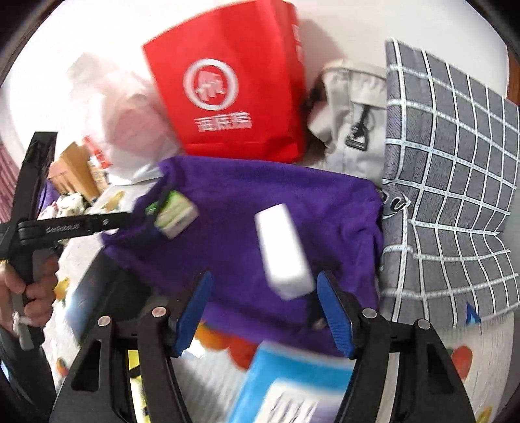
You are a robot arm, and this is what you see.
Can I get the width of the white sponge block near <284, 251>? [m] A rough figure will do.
0.04 m

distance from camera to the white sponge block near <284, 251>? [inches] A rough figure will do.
I'd estimate 6 in.

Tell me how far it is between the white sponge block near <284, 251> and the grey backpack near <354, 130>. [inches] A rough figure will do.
Roughly 8 in.

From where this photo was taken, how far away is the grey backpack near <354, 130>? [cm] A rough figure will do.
I'd say 23 cm.

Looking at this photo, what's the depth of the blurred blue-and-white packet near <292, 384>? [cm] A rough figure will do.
The depth is 10 cm.

